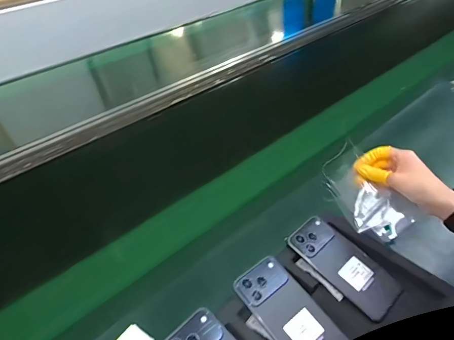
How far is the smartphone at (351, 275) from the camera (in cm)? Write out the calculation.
Edge pixels: (298, 227), (392, 306)
Actual size across the view ≈ 18.1 cm
Size in the image = √((392 − 298)² + (306 − 227)²) = 123 px
Focal length ≈ 340 px
Distance from the camera = focal length × actual size / size in the image = 340 × 18.1 / 123 = 50.0 cm
